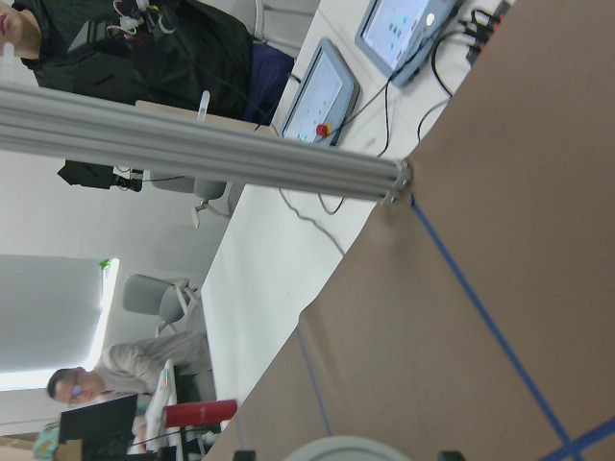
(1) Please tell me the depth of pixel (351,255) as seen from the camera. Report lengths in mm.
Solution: Around 767 millimeters.
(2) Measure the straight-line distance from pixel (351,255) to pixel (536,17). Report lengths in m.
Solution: About 0.433 meters, straight-line.
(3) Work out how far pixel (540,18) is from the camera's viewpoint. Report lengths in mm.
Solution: That's 489 millimeters.
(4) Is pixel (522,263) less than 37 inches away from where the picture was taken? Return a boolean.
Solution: True
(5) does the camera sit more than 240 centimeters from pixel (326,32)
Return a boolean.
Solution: False
